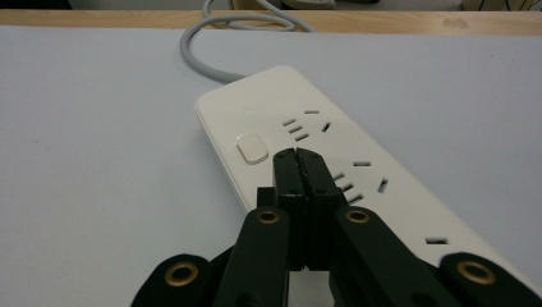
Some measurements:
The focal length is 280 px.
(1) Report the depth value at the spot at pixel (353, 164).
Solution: 12.7cm
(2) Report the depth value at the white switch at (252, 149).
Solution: 13.6cm
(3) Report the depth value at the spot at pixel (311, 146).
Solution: 13.5cm
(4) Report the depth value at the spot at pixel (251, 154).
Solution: 13.4cm
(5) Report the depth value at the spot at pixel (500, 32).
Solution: 27.3cm
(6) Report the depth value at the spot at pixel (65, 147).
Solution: 19.5cm
